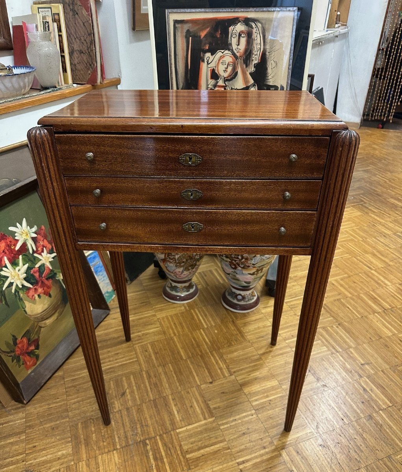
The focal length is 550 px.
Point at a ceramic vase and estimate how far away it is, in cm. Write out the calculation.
Pixel: (243, 279)
Endpoints: (236, 311), (249, 254)
Span in pixels = √((249 - 236)² + (311 - 254)²) = 58 px
True span ≈ 16.2 cm
Distance from the camera = focal length · true span / span in pixels = 550 · 16.2 / 58 = 153.6 cm
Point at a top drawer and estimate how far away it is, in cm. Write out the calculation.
Pixel: (204, 147)
Endpoints: (59, 153), (325, 156)
Span in pixels = √((325 - 59)² + (156 - 153)²) = 266 px
True span ≈ 44.0 cm
Distance from the camera = focal length · true span / span in pixels = 550 · 44.0 / 266 = 91.0 cm
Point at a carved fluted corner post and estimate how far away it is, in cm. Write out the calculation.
Pixel: (323, 255)
Endpoints: (287, 430), (349, 130)
Span in pixels = √((349 - 287)² + (430 - 130)²) = 306 px
True span ≈ 53.2 cm
Distance from the camera = focal length · true span / span in pixels = 550 · 53.2 / 306 = 95.6 cm
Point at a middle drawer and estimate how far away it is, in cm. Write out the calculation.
Pixel: (195, 191)
Endpoints: (66, 188), (318, 195)
Span in pixels = √((318 - 66)² + (195 - 188)²) = 252 px
True span ≈ 43.0 cm
Distance from the camera = focal length · true span / span in pixels = 550 · 43.0 / 252 = 93.8 cm
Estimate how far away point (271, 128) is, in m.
0.878
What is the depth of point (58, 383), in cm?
133.9
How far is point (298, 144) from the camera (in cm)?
89.1
